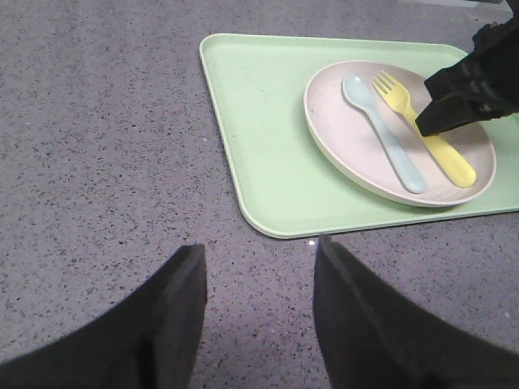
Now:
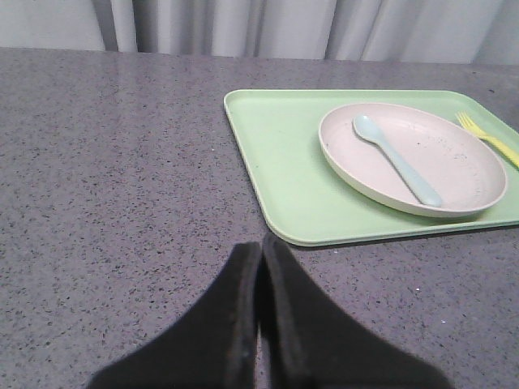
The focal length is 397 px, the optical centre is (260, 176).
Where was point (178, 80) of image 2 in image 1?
[148, 14]
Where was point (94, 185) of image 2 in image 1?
[47, 154]
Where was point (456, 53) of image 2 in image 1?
out of view
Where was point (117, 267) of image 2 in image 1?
[73, 261]
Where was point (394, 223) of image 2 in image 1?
[374, 209]
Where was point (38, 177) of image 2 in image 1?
out of view
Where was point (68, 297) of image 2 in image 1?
[18, 298]
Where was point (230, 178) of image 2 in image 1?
[203, 149]
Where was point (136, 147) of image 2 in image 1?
[96, 104]
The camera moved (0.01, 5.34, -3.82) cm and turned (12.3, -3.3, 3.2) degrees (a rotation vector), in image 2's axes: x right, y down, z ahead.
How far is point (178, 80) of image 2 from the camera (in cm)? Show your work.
In image 1: (148, 14)
Lens distortion: small
Without the rotation = (148, 14) rotated by (-12.3, 3.3, -3.2) degrees = (172, 114)
Disparity in y = 114 - 80 = 34 px
Pixels from centre = 114 - 176 = -62 px
Depth = (focal length * move down - pixels from centre * move ahead) / disparity = (397 * 5.34 - (-62) * (-3.82)) / 34 = (2119.98 - 236.84) / 34 = 1883.14 / 34 = 55.4 cm
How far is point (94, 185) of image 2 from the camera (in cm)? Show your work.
In image 1: (47, 154)
Lens distortion: small
Without the rotation = (47, 154) rotated by (-12.3, 3.3, -3.2) degrees = (74, 250)
Disparity in y = 250 - 185 = 65 px
Pixels from centre = 250 - 176 = 74 px
Depth = (focal length * move down - pixels from centre * move ahead) / disparity = (397 * 5.34 - 74 * (-3.82)) / 65 = (2119.98 - (-282.68)) / 65 = 2402.66 / 65 = 37.0 cm
